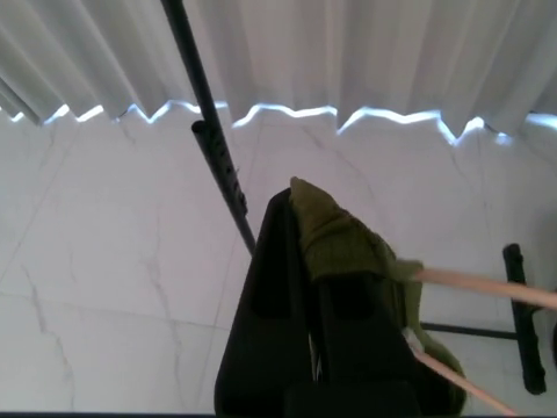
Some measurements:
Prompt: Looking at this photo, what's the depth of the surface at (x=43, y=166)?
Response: 152.9 centimeters.

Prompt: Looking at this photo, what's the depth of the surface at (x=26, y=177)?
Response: 151.4 centimeters.

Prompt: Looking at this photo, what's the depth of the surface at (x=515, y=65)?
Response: 115.2 centimeters.

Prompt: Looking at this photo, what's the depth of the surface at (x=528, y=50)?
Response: 110.4 centimeters.

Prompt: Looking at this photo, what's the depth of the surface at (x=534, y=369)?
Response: 98.1 centimeters.

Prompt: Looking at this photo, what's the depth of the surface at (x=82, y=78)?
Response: 142.0 centimeters.

